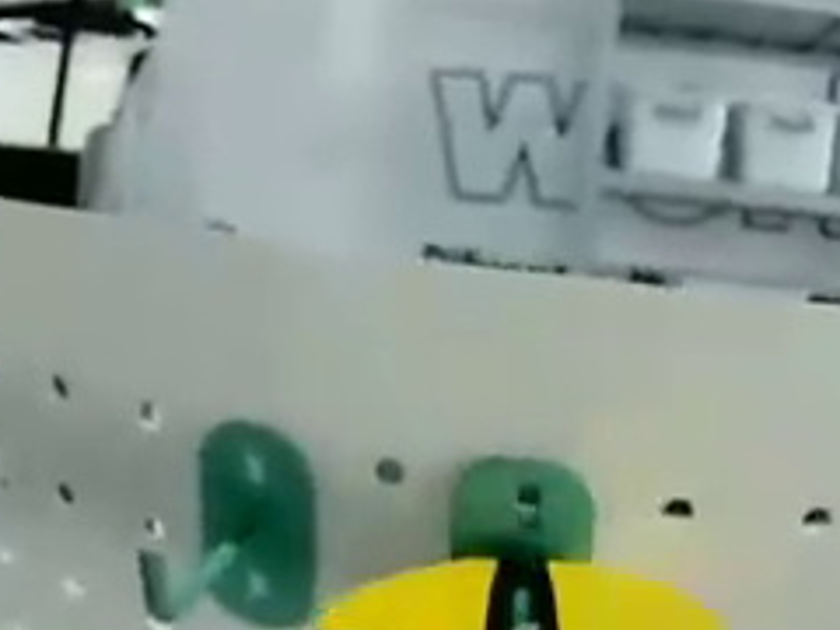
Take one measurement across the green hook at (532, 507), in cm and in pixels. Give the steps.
Physical size ≈ 2.5 cm
Edge pixels: (449, 507), (593, 507)
Apparent size = 593 − 449 = 144 px
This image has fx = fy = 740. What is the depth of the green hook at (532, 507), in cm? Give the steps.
Distance = focal length × physical size / apparent size = 740 × 2.5 / 144 = 12.8 cm
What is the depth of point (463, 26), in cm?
260.1
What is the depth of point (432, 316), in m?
0.126
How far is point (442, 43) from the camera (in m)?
2.608
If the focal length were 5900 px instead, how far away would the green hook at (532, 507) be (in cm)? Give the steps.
Distance = focal length × physical size / apparent size = 5900 × 2.5 / 144 = 102.4 cm
